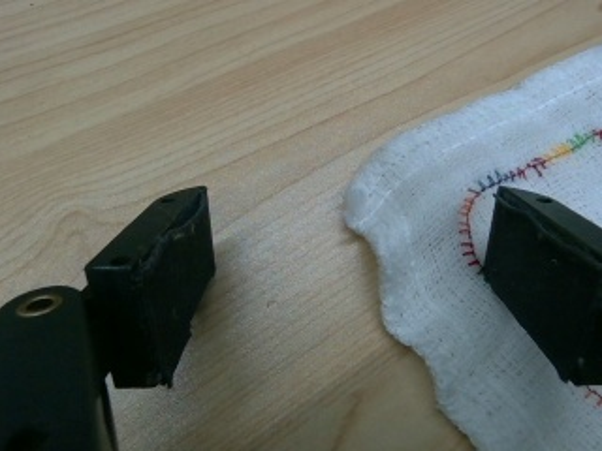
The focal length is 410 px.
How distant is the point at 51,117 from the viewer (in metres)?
0.129

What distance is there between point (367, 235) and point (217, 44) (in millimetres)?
87

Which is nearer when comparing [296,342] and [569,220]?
[569,220]

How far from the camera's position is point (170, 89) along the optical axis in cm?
13.3

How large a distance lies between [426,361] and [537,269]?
0.034m

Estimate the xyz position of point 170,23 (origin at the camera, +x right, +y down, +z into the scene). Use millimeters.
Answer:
(-46, -72, 147)

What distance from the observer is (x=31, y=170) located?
120 mm

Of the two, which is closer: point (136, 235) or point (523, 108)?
point (136, 235)

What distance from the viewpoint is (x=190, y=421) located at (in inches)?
3.56

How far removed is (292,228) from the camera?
4.37 inches

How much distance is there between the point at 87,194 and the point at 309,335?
0.239ft

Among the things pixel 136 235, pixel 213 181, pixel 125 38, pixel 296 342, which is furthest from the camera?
pixel 125 38

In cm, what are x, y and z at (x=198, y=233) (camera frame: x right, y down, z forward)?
(-2.1, 0.2, 8.5)

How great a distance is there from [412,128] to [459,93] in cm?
2.4

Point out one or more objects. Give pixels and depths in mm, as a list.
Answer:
- cloth (452, 282): 92 mm

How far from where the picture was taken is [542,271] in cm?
7.5

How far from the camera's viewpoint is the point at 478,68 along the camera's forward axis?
0.137m

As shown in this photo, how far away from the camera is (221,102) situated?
0.429 ft
